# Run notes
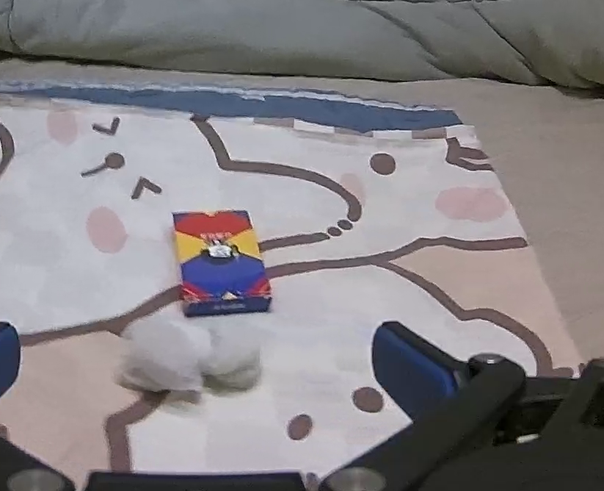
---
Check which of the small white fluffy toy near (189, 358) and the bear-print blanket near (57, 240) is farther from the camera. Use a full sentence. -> From the camera's viewpoint, the farther of the small white fluffy toy near (189, 358) and the bear-print blanket near (57, 240) is the bear-print blanket.
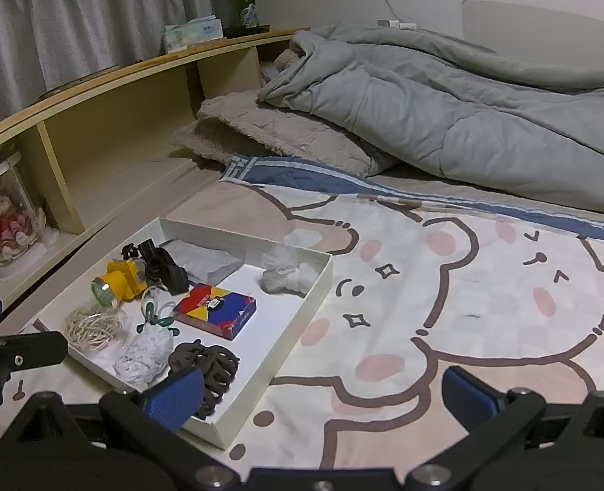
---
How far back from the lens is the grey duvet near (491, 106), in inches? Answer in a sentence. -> The distance between the camera and the grey duvet near (491, 106) comes out to 28.1 inches.
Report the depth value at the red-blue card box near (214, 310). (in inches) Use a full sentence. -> Looking through the camera, the red-blue card box near (214, 310) is about 17.2 inches away.
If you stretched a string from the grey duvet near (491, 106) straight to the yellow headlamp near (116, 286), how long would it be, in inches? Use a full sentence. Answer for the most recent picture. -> As the crow flies, the grey duvet near (491, 106) to the yellow headlamp near (116, 286) is 31.8 inches.
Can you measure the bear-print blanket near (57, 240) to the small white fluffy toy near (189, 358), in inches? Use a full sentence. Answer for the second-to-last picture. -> The bear-print blanket near (57, 240) and the small white fluffy toy near (189, 358) sit about 6.5 inches from each other.
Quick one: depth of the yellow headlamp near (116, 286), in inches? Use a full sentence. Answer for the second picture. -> From where the picture was taken, the yellow headlamp near (116, 286) is about 18.1 inches away.
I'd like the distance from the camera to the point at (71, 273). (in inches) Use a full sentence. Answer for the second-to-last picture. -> In camera coordinates, the point at (71, 273) has a depth of 14.3 inches.
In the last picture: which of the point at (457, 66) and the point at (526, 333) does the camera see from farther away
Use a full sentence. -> Given the point at (457, 66) and the point at (526, 333), the farther one from the lens is the point at (457, 66).
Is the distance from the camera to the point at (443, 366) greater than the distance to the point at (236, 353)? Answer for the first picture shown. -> No
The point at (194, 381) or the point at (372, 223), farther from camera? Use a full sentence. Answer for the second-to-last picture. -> Comparing the point at (194, 381) with the point at (372, 223), the object at greater depth is the point at (372, 223).
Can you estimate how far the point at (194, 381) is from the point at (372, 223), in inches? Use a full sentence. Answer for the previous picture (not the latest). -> A string stretched from the point at (372, 223) to the point at (194, 381) would measure 8.6 inches.
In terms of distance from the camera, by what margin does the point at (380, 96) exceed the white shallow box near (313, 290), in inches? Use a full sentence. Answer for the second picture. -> The distance from the camera to the point at (380, 96) exceeds that to the white shallow box near (313, 290) by 11.6 inches.
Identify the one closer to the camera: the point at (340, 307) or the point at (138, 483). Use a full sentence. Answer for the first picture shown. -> Comparing the point at (340, 307) and the point at (138, 483), the smaller distance from the camera belongs to the point at (138, 483).
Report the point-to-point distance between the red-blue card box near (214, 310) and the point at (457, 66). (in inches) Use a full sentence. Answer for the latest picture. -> The 3D distance between the red-blue card box near (214, 310) and the point at (457, 66) comes to 33.3 inches.
